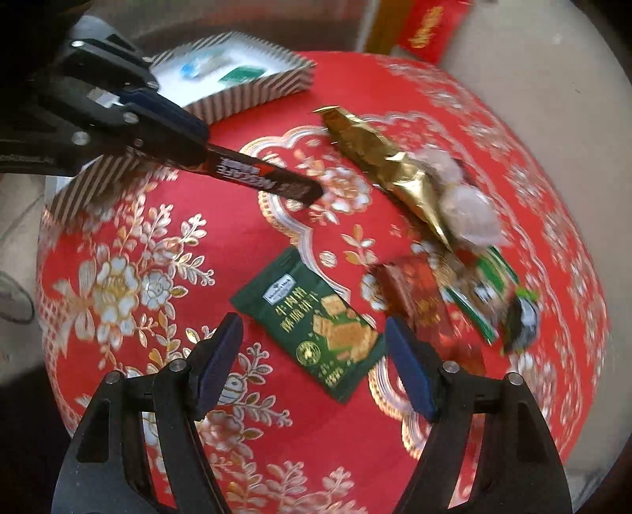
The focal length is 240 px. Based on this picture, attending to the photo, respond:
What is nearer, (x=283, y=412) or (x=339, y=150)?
(x=283, y=412)

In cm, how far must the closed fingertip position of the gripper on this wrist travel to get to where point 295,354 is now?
2.3

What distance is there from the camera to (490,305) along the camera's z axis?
0.498ft

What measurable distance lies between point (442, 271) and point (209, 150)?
18.8 centimetres

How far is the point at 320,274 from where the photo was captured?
165 mm

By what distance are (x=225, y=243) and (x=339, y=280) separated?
0.273 ft

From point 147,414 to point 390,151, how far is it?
269 millimetres

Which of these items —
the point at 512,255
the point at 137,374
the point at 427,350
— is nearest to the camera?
the point at 427,350

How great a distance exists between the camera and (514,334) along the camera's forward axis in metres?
0.14

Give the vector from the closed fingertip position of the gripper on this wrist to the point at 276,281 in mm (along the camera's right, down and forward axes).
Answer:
(-23, -23, 18)

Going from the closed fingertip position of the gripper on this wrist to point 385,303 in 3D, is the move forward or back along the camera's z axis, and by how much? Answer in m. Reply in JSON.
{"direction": "forward", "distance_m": 0.034}

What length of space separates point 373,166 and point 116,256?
0.23 metres

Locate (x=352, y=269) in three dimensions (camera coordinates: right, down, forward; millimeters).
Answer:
(28, 8, 170)

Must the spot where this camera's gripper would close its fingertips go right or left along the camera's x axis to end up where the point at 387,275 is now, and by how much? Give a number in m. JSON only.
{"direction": "right", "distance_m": 0.048}

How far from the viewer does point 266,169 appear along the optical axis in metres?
0.14

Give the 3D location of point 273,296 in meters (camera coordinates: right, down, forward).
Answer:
(-0.023, 0.022, 0.143)

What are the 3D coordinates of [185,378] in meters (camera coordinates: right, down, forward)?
(-0.044, 0.042, 0.069)

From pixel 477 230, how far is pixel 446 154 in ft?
0.29

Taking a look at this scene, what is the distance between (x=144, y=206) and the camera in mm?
164

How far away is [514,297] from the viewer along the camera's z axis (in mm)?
149

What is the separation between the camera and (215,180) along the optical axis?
7.15 inches

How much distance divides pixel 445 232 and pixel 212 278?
17.3 centimetres

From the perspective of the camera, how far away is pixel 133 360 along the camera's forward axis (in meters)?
0.12

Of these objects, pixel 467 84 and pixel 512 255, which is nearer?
pixel 512 255

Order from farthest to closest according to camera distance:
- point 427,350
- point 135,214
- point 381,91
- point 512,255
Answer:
point 381,91
point 512,255
point 135,214
point 427,350

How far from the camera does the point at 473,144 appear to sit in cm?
27.5

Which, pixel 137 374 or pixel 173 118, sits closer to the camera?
pixel 173 118
